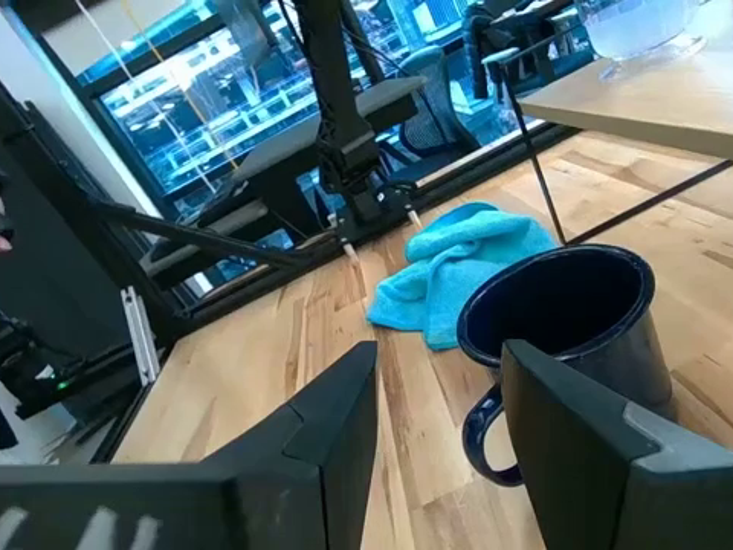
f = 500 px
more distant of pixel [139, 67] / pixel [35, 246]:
pixel [139, 67]
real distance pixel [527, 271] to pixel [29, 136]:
0.691 meters
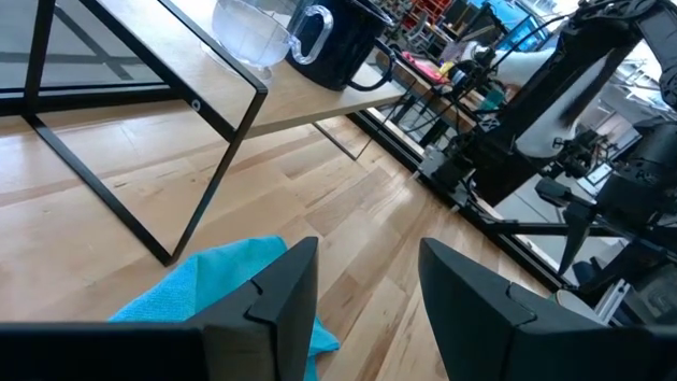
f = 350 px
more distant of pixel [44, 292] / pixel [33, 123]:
pixel [33, 123]
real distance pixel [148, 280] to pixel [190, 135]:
0.214 meters
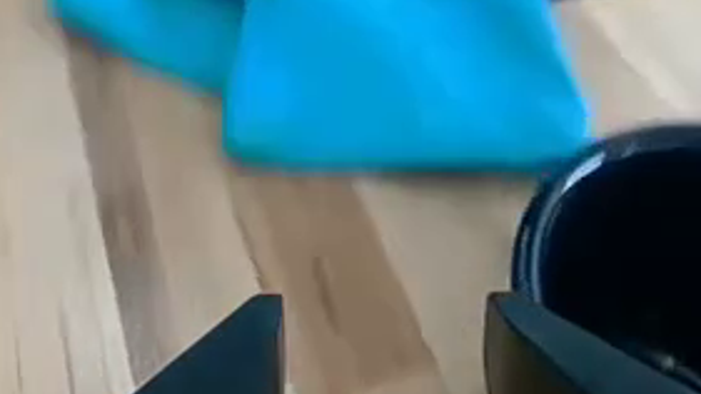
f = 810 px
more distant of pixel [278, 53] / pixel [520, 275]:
pixel [278, 53]
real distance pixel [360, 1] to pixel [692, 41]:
0.152 meters
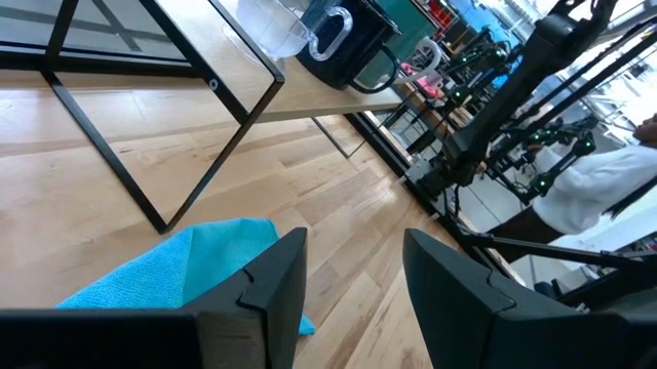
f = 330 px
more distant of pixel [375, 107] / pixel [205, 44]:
pixel [375, 107]
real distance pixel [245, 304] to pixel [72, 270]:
0.242 meters
